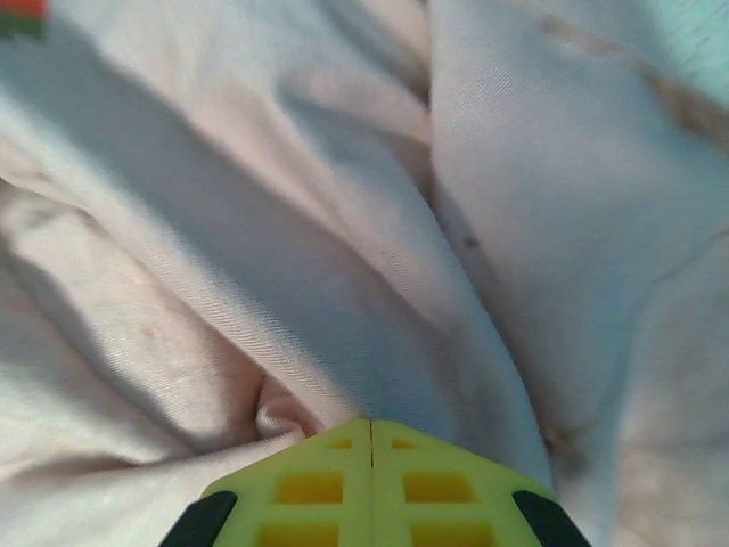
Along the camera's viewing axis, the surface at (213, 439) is 0.137 m out.
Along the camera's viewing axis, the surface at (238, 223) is 0.128 m out.
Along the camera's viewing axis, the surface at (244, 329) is 0.112 m out.
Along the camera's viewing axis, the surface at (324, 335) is 0.113 m out.
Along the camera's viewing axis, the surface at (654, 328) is 0.136 m out.
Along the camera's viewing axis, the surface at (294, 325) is 0.112 m out.
